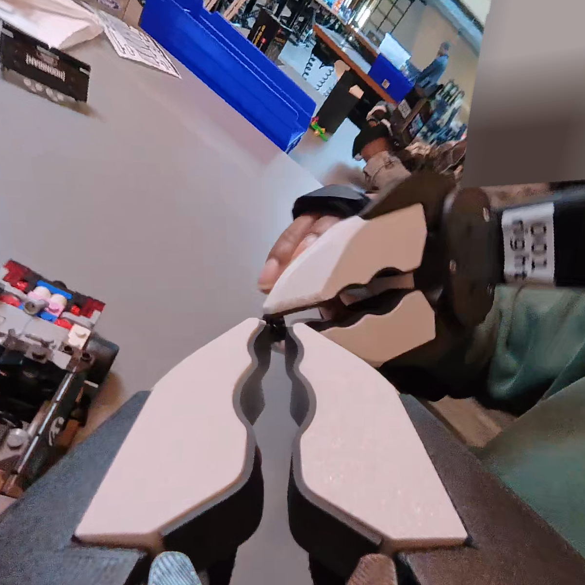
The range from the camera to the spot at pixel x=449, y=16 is 554cm.
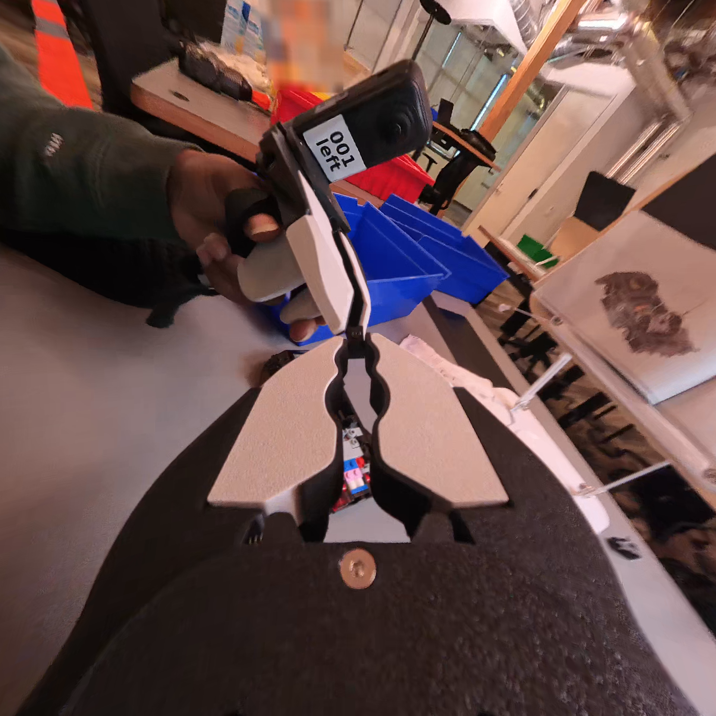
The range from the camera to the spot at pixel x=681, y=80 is 357cm.
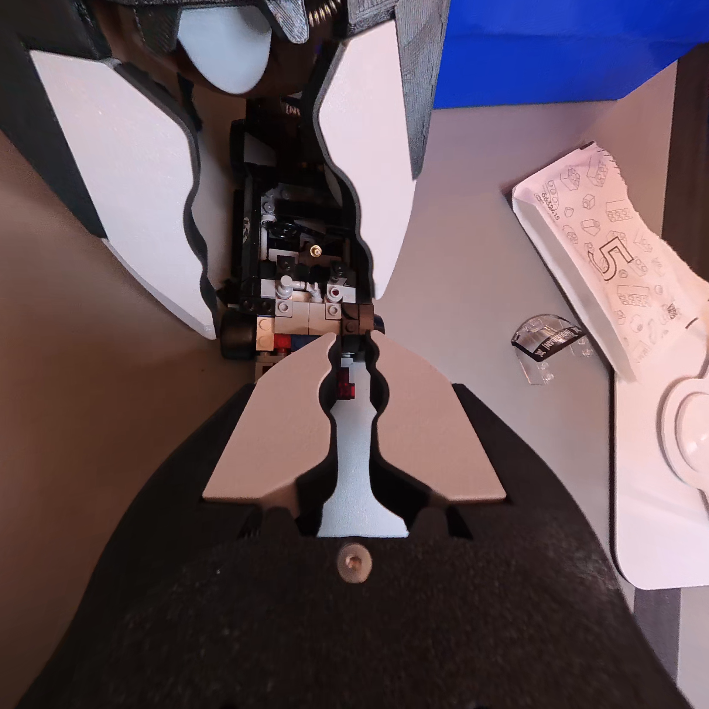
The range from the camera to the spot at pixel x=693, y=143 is 28cm.
